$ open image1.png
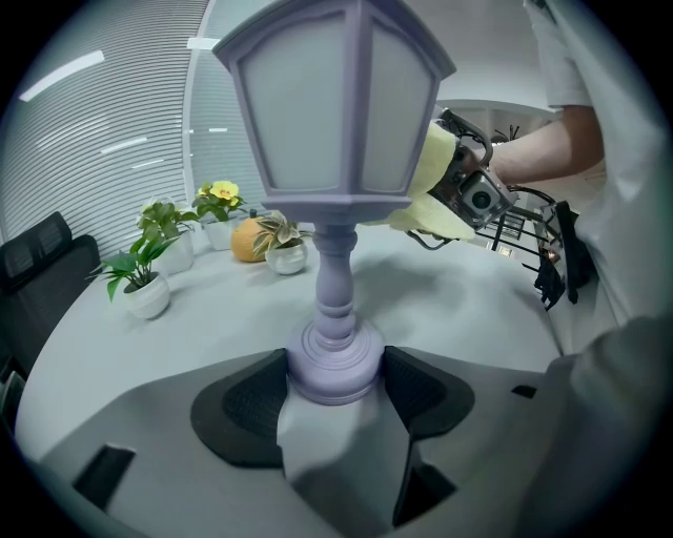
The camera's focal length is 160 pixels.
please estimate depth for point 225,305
16.3 centimeters

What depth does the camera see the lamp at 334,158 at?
3.3 centimeters

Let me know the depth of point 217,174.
55.7 centimeters

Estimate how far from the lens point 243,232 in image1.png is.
24.4 centimeters

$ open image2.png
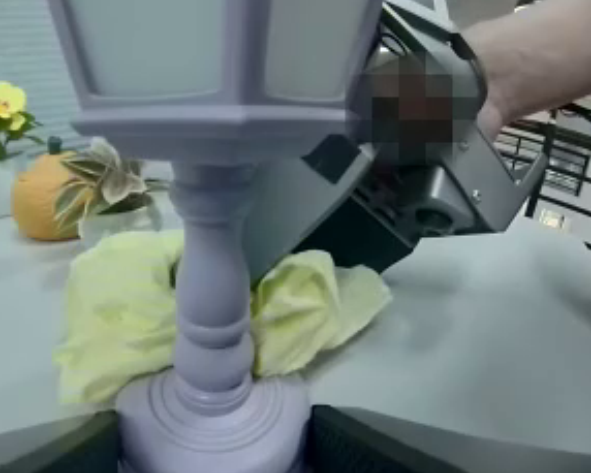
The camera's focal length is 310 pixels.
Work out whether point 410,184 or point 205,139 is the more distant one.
Point 410,184

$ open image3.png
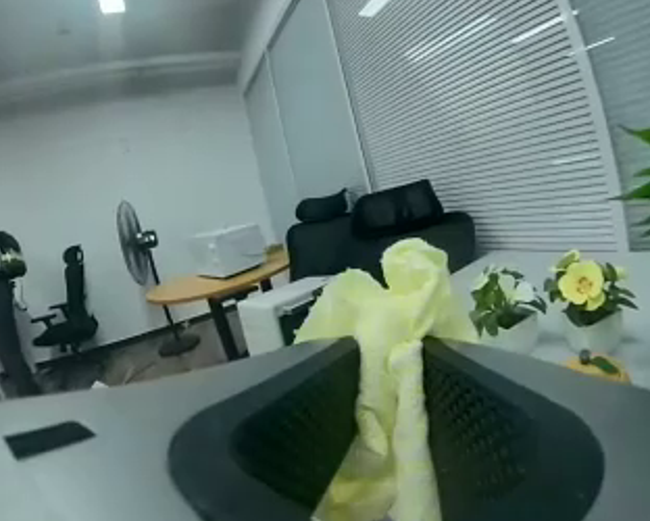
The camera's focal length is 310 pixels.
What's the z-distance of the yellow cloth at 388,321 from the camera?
11.4 centimeters

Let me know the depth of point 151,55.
277.8 centimeters

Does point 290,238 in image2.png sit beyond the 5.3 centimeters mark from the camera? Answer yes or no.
Yes

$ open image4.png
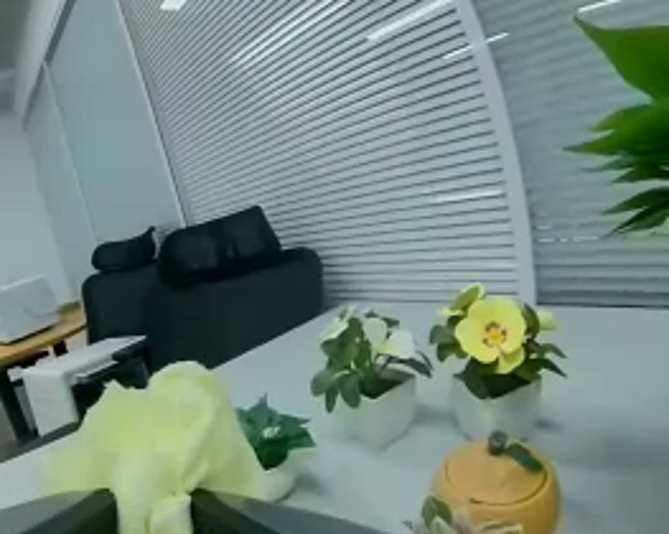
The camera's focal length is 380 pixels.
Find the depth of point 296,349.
75.0 centimeters

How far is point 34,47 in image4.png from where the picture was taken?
193.5 centimeters

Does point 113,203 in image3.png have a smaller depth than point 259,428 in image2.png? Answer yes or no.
No

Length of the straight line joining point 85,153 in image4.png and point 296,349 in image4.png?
195.1 centimeters

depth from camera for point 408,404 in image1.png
6.3 centimeters

